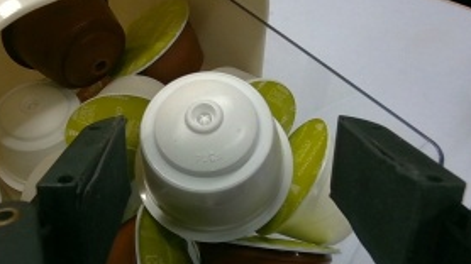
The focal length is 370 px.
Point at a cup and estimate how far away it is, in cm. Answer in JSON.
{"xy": [212, 178], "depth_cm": 8.1}
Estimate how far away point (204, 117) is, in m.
0.09
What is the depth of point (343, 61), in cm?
37.7
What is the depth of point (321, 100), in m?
0.34
